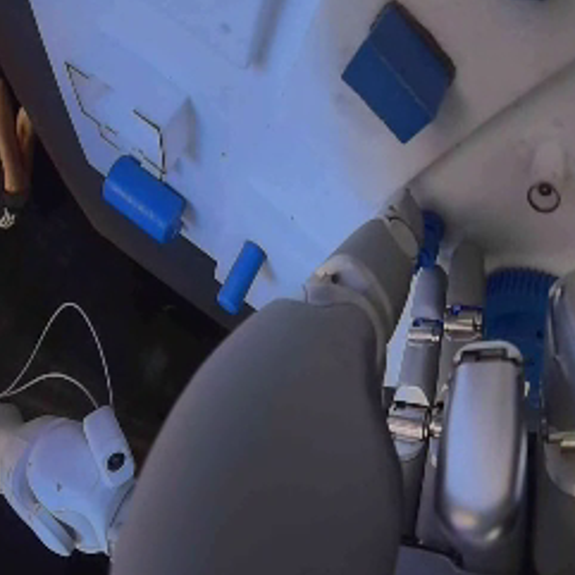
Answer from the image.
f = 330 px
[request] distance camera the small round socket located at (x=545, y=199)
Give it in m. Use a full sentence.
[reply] The z-distance from the camera to the small round socket located at (x=545, y=199) is 0.072 meters.
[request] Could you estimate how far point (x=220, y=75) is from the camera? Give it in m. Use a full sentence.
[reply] Along the camera's viewing axis, point (x=220, y=75) is 0.134 meters out.
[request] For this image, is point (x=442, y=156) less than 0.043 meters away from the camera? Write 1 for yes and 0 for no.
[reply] 0
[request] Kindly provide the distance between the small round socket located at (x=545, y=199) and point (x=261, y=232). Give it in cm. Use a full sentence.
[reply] In the real scene, the small round socket located at (x=545, y=199) and point (x=261, y=232) are separated by 17.7 centimeters, point to point.
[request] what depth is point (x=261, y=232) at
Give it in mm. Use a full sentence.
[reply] Point (x=261, y=232) has a depth from the camera of 226 millimeters.
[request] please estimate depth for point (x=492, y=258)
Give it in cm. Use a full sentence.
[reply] The camera is separated from point (x=492, y=258) by 12.4 centimeters.
